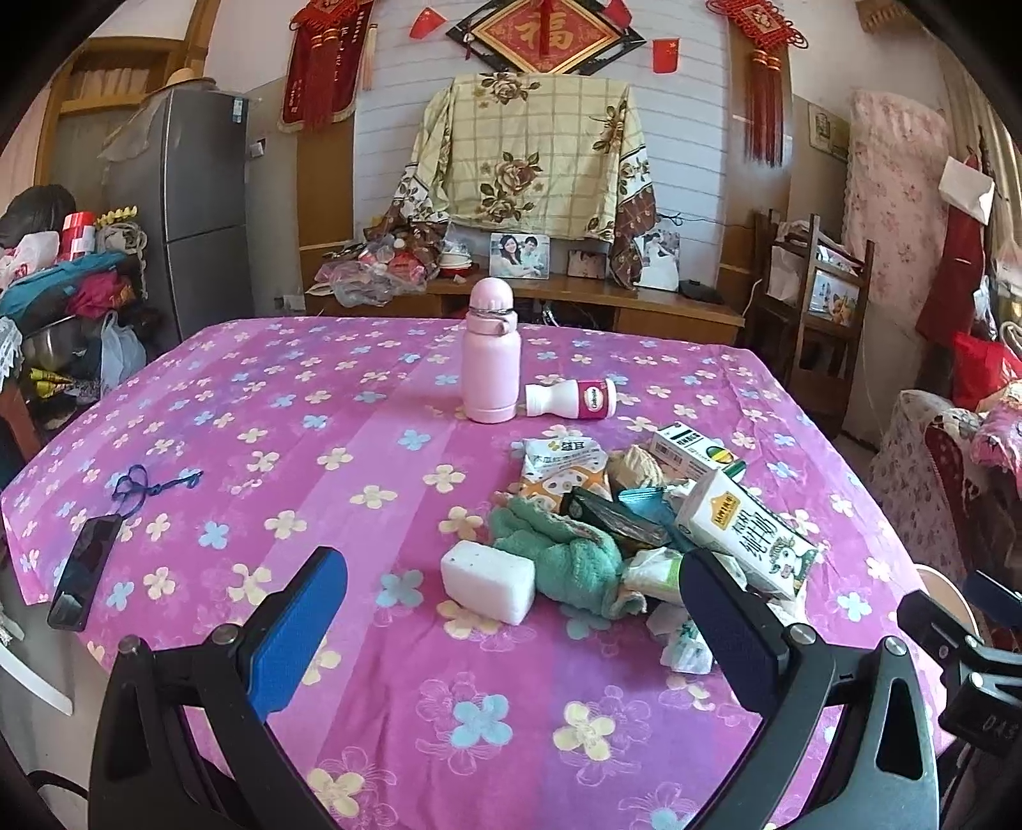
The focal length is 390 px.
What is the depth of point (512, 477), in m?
0.387
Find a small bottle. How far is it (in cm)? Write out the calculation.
Pixel: (569, 399)
Endpoints: (526, 401), (616, 398)
Span in the image = √((616 − 526)² + (401 − 398)²) = 90 px
True span ≈ 11.0 cm
Depth = focal length × true span / span in the image = 390 × 11.0 / 90 = 47.7 cm
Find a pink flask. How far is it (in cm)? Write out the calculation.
Pixel: (491, 350)
Endpoints: (488, 423), (494, 277)
Span in the image = √((494 − 488)² + (423 − 277)²) = 146 px
True span ≈ 16.9 cm
Depth = focal length × true span / span in the image = 390 × 16.9 / 146 = 45.1 cm
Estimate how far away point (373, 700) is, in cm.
19.2
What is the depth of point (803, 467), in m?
0.412
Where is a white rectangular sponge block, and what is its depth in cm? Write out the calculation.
Pixel: (487, 580)
Endpoints: (440, 565), (534, 596)
Span in the image = √((534 − 440)² + (596 − 565)²) = 99 px
True span ≈ 6.5 cm
Depth = focal length × true span / span in the image = 390 × 6.5 / 99 = 25.6 cm
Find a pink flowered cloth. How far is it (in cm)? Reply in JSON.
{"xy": [427, 713], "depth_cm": 18.9}
